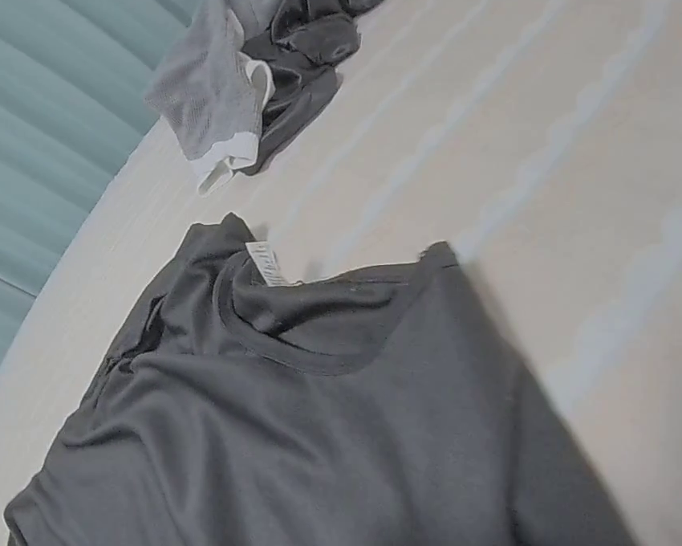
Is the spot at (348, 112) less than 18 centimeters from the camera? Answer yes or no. no
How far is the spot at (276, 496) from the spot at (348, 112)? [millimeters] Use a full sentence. The actual distance between the spot at (276, 496) and the spot at (348, 112) is close to 303 millimeters.
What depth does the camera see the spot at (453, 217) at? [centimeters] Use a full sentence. The camera sees the spot at (453, 217) at a depth of 21.3 centimeters.
